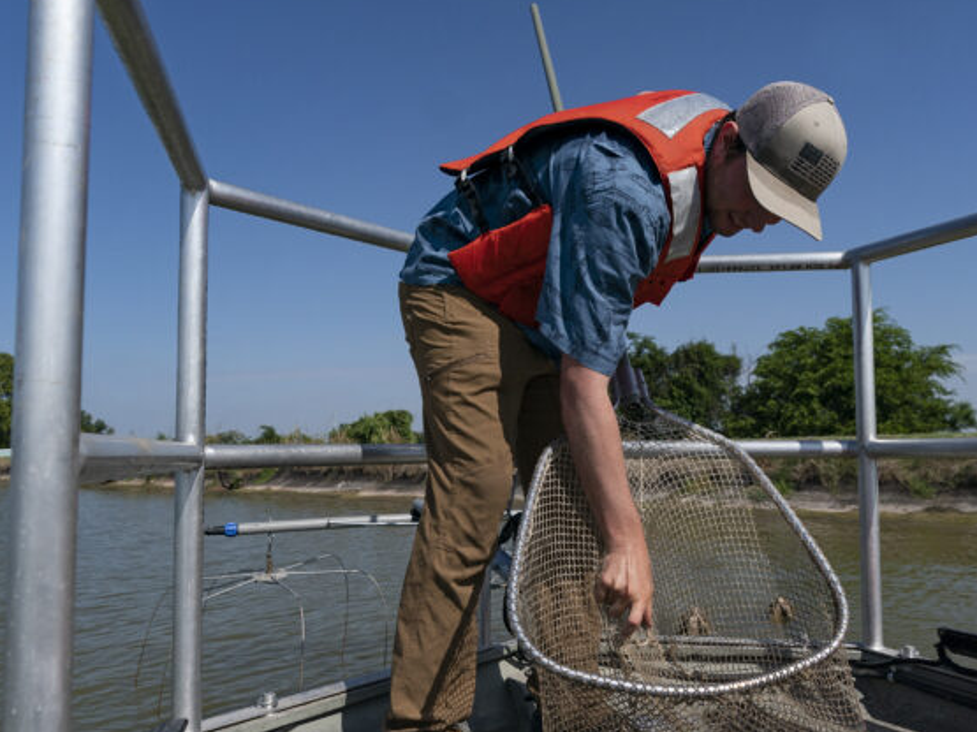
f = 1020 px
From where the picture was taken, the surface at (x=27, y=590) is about 2.7 ft away.
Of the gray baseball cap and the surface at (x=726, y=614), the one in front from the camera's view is the gray baseball cap.
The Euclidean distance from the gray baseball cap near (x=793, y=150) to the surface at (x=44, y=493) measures 3.9 ft.
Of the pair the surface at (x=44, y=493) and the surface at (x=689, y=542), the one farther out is the surface at (x=689, y=542).
